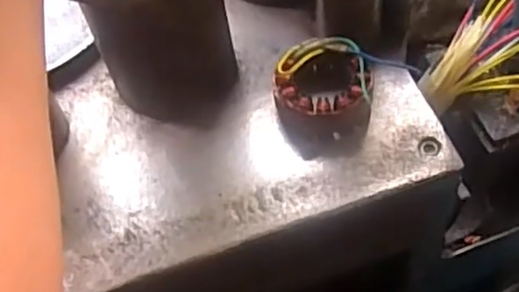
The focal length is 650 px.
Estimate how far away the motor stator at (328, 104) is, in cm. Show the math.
Opposite edges: (314, 39), (313, 156)
True size ≈ 10.4 cm
Size in pixels = √((314 − 313)² + (156 − 39)²) = 117 px
Distance = focal length × true size ÷ size in pixels = 650 × 10.4 ÷ 117 = 57.8 cm
